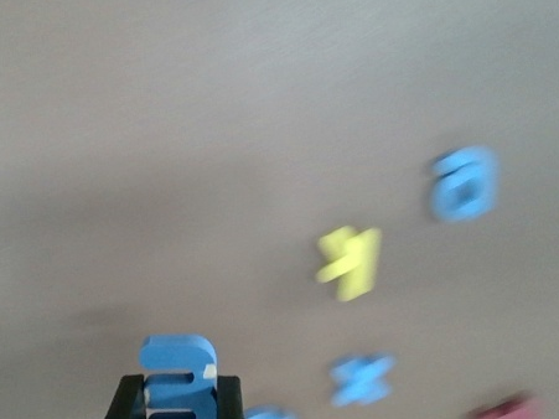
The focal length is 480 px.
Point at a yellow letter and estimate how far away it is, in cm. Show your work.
Location: (348, 260)
Edges: (344, 301), (350, 227)
Apparent size = √((350 - 344)² + (301 - 227)²) = 74 px
Real size ≈ 4.0 cm
Distance from the camera = focal length × real size / apparent size = 480 × 4.0 / 74 = 25.9 cm
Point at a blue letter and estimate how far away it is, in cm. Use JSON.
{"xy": [180, 388], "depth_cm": 14.8}
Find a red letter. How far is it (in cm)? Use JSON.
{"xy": [498, 414], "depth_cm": 26.4}
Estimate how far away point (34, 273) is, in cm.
24.0
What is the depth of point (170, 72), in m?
0.22
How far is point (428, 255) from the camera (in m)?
0.25
